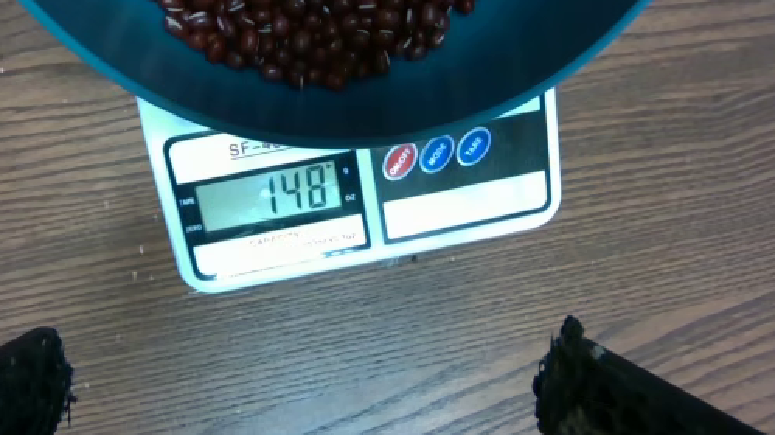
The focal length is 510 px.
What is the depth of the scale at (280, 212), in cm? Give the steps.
Physical size ≈ 15.3 cm
Edges: (161, 196), (560, 187)
Size in pixels = √((560 − 161)² + (196 − 187)²) = 399 px
Depth = focal length × physical size ÷ size in pixels = 510 × 15.3 ÷ 399 = 19.6 cm
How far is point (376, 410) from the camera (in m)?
0.219
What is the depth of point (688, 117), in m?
0.215
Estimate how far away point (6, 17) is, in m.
0.193
